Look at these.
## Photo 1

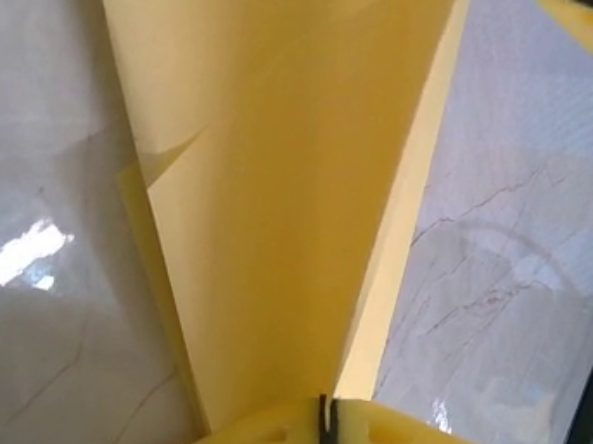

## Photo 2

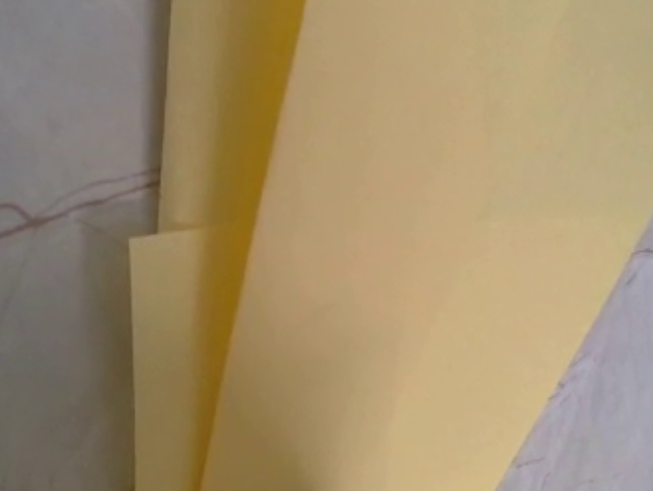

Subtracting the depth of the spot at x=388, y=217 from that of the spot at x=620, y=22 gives 1 inch.
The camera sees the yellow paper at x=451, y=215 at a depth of 4 inches.
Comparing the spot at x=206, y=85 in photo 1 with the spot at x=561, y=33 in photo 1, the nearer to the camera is the spot at x=206, y=85 in photo 1.
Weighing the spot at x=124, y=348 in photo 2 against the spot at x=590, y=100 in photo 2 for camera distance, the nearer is the spot at x=124, y=348 in photo 2.
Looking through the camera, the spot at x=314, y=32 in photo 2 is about 3 inches away.
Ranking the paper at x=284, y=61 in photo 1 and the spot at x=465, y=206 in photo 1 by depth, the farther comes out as the spot at x=465, y=206 in photo 1.
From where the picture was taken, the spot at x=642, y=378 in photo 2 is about 6 inches away.
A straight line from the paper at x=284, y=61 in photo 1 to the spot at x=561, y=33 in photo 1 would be 6 inches long.
